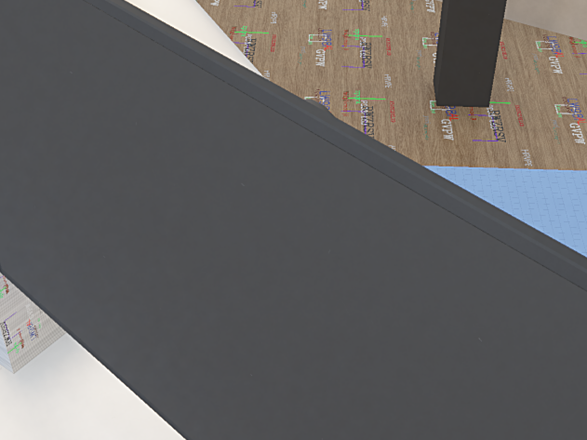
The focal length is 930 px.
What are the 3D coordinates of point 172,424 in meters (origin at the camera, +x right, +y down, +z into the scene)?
(-0.098, 0.167, 0.758)

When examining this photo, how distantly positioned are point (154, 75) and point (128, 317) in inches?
10.09

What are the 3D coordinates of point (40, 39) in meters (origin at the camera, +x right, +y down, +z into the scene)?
(-0.162, -0.115, 0.598)

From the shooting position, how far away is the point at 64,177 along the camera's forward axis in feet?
2.217

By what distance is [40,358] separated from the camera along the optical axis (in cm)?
100.7

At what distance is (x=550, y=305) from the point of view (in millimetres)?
376

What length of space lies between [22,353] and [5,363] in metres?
0.022

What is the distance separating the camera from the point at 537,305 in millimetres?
381

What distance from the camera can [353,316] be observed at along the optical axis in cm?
48.6

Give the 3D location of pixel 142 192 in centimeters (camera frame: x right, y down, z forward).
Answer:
(-9.6, -1.8, 59.6)

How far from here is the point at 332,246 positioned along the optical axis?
18.50 inches

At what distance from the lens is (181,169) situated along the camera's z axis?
1.789 ft

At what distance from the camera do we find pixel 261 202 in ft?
1.636

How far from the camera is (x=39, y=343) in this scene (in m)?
1.003
